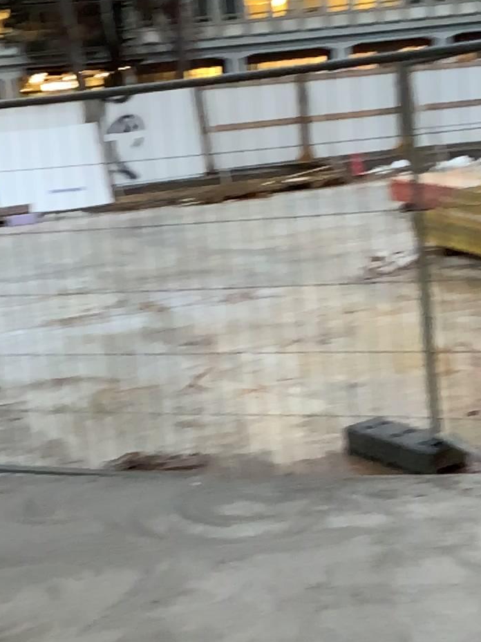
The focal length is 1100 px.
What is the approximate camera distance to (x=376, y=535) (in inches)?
153

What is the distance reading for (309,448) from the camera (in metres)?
4.82

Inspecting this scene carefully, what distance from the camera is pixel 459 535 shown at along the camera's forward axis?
3786 millimetres

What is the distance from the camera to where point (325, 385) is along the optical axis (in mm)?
4873

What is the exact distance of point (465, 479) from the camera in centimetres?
443

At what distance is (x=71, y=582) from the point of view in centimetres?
381

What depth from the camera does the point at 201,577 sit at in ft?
12.2

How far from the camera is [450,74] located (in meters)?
4.47

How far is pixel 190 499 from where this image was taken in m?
4.59
